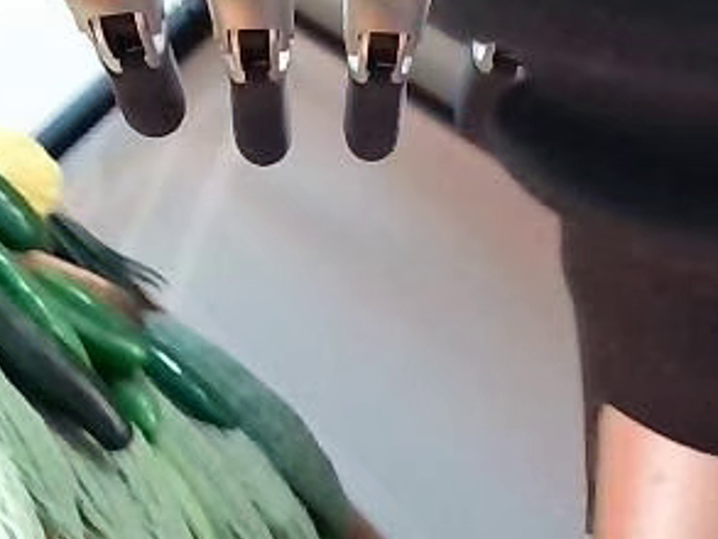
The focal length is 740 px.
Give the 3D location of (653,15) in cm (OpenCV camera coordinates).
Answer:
(2.1, -1.8, 5.6)

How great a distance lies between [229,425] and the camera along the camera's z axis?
59.2cm

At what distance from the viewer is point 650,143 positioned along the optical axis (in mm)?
67

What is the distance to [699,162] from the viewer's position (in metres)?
0.065

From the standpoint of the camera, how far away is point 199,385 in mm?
609

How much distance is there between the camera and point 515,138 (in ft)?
0.249

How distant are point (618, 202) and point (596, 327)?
2.5 centimetres

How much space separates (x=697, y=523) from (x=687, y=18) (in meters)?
0.073

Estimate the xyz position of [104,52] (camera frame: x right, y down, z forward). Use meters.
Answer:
(-0.055, -0.047, 0.163)

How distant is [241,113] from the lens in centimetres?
20.4

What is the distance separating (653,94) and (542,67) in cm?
1.0

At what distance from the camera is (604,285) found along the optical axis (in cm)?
8.4

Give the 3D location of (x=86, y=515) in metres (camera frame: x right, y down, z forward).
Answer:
(-0.138, 0.125, 0.365)

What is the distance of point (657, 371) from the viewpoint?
0.284 ft

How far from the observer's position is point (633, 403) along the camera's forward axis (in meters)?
0.093
